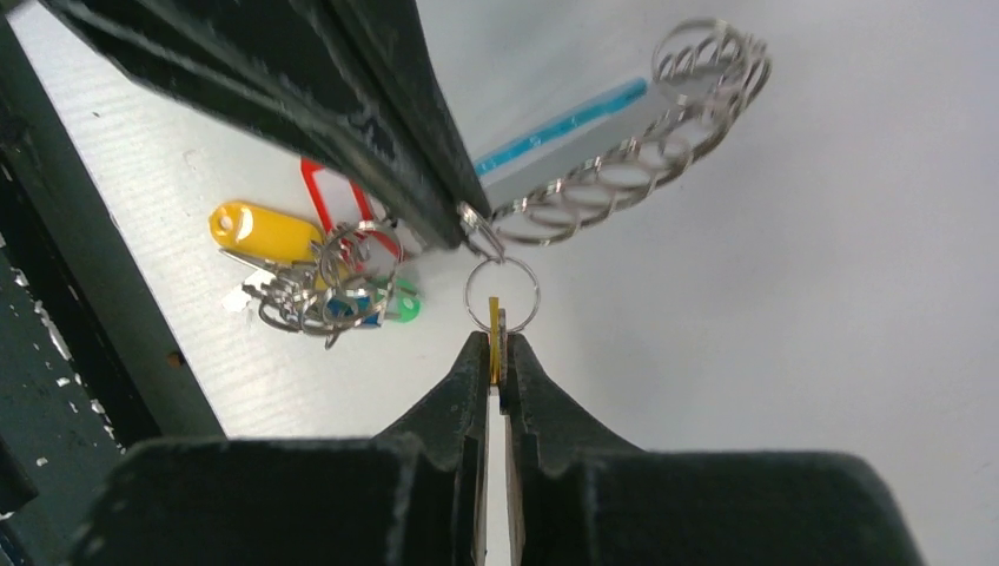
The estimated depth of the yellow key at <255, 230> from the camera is 22.9 cm.
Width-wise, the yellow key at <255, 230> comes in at 2.2 cm.
